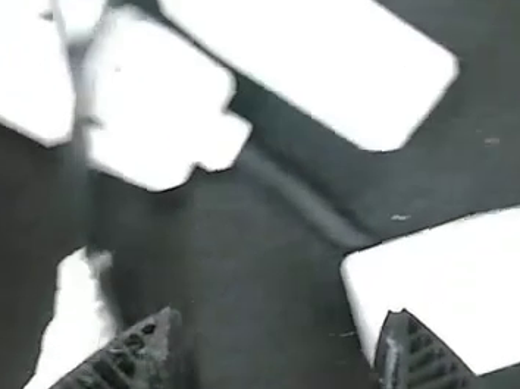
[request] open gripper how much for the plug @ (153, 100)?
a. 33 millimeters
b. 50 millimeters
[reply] a
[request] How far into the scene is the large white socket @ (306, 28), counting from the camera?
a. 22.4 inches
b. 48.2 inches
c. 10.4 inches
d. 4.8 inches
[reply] d
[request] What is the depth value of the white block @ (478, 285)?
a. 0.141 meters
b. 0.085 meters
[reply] a
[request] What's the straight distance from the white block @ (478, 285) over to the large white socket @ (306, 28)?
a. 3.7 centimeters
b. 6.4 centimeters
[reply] b
